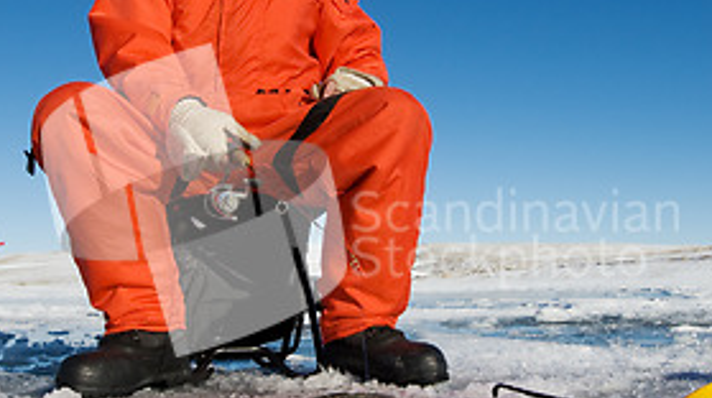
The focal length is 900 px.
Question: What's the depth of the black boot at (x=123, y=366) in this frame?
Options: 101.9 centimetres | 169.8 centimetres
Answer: 169.8 centimetres

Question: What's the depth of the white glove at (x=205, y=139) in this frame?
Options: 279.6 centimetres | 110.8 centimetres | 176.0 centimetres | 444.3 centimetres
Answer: 176.0 centimetres

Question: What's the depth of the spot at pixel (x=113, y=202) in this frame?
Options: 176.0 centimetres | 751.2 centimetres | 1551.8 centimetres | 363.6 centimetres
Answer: 176.0 centimetres

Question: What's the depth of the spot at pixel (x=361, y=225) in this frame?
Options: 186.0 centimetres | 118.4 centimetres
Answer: 186.0 centimetres

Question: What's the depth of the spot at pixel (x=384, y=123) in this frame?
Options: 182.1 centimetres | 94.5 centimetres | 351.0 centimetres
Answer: 182.1 centimetres

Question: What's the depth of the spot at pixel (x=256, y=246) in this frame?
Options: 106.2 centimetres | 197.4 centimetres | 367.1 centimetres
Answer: 197.4 centimetres

